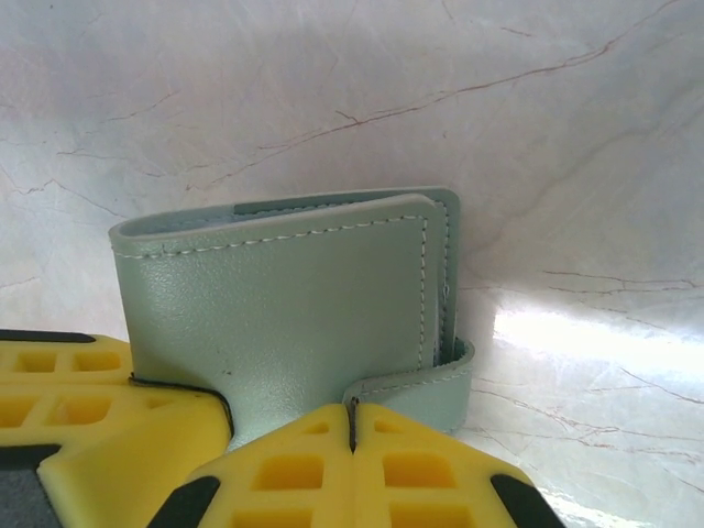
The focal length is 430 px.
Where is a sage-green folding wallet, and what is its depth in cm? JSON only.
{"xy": [289, 307], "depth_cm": 9.4}
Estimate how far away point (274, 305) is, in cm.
9.3
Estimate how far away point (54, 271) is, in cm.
23.4
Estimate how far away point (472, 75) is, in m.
0.103
